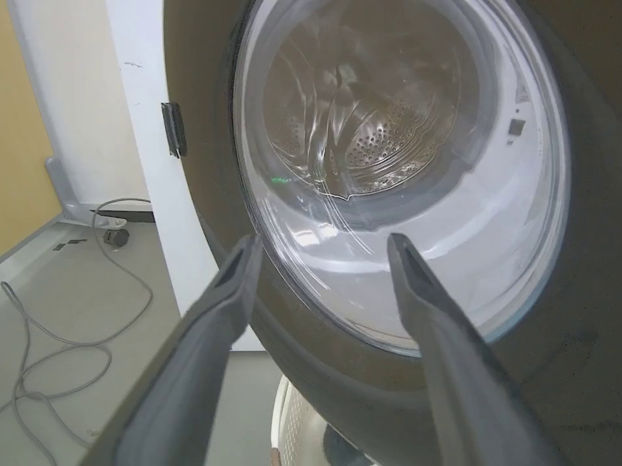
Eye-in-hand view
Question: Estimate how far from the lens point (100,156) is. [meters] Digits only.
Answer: 0.966

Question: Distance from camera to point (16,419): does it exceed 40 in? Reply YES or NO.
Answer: NO

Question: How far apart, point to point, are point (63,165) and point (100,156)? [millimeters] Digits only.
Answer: 120

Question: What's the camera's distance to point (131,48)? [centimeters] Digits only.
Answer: 35.3

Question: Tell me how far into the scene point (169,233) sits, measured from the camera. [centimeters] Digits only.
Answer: 49.1

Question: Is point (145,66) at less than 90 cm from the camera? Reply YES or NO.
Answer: YES

